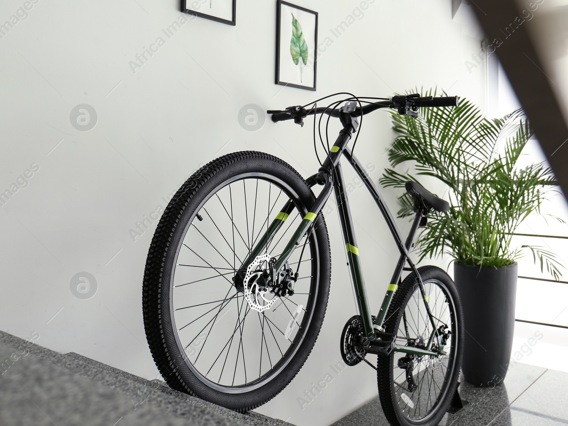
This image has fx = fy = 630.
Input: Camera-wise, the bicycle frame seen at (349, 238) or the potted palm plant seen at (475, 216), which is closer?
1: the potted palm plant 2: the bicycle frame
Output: 2
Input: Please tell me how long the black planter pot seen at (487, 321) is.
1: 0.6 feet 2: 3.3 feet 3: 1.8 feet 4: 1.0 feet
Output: 3
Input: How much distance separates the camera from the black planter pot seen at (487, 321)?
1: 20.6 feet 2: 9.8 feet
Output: 2
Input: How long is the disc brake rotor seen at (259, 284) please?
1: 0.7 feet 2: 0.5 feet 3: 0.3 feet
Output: 2
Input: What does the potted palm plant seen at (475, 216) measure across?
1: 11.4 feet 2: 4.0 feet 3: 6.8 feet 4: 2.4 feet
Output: 4
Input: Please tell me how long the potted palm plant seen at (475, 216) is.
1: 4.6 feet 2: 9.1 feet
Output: 1
